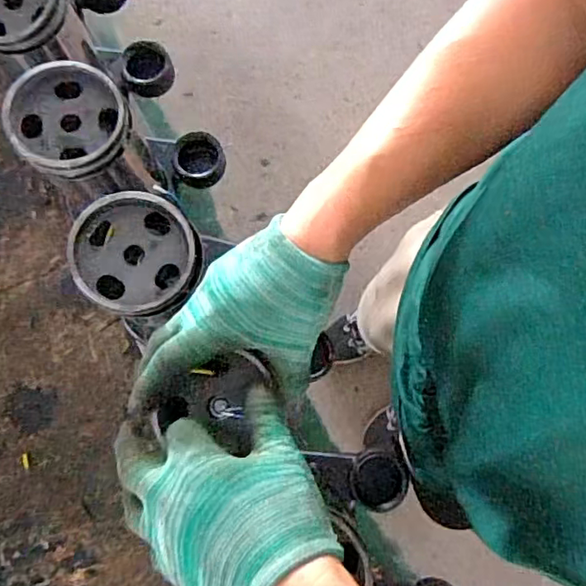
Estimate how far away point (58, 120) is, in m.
0.423
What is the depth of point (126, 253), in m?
0.399
